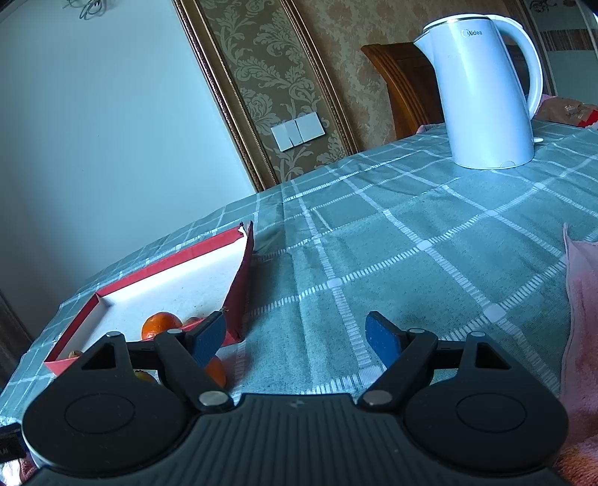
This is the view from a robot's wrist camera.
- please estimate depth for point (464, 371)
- 6.1 cm
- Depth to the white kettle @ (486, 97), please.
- 26.7 cm
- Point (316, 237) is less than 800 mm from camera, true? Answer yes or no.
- yes
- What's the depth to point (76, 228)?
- 77.8 cm
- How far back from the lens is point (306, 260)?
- 29.6 cm
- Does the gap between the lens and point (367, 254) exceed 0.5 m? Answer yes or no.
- no
